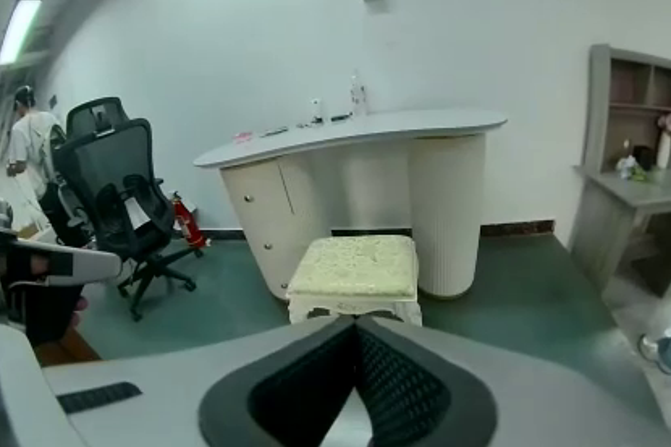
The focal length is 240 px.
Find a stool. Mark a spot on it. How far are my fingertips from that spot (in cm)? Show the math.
Where the fingertips would meet: at (340, 314), depth ≈ 10.7 cm
Stool: at (354, 266), depth ≈ 65.1 cm
Ahead = object depth - fingertip depth = 65.1 - 10.7 = 54.4 cm
Right of the fingertips ≈ 0.4 cm
Down from the fingertips ≈ 13.0 cm
Total distance = sqrt(ahead^2 + right^2 + down^2) = sqrt(54.4^2 + 0.4^2 + 13.0^2) = 55.9 cm
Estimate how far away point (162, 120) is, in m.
1.359
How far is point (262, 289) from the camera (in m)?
1.216
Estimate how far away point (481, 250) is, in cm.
121.2
